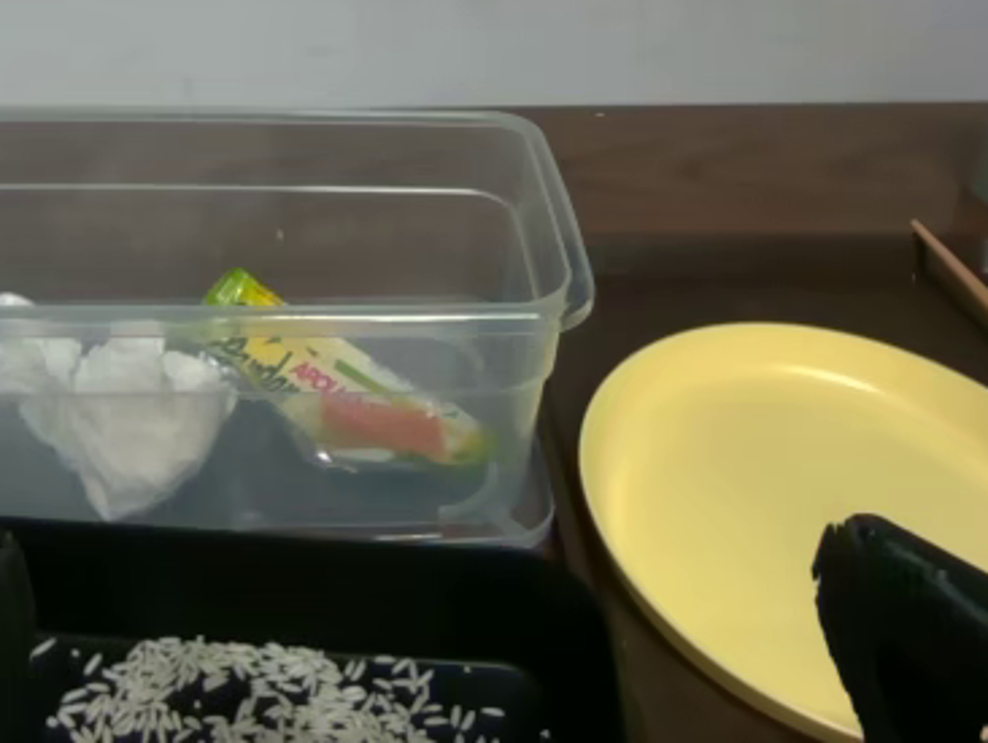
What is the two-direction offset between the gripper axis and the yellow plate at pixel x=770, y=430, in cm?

The sideways and vertical offset from the gripper's axis to the yellow plate at pixel x=770, y=430 is 13.9 centimeters to the right and 14.0 centimeters down.

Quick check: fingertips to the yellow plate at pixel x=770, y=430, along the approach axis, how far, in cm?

The approach depth from the fingertips to the yellow plate is about 20.9 centimeters.

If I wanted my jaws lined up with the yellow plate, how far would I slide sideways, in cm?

The off-center distance of the yellow plate from the gripper centerline is 13.9 centimeters to the right.

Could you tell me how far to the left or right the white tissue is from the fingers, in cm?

The lateral shift required before the jaws line up with the white tissue is 8.5 centimeters to the left.

